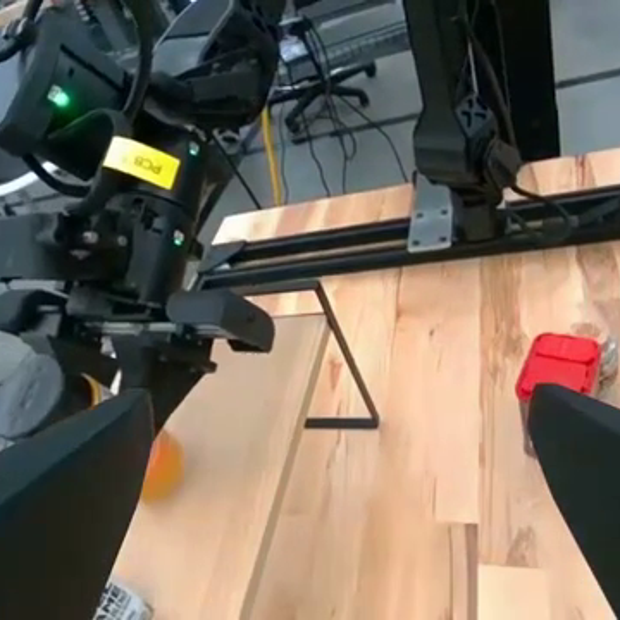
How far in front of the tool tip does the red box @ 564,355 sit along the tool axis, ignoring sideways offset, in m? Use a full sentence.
The axial distance from the jaws to the red box @ 564,355 is 0.28 m.
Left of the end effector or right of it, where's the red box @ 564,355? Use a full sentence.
To grasp the red box @ 564,355, the jaws have to slide right.
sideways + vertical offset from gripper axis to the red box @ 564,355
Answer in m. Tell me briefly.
Go 0.18 m to the right and 0.11 m down.
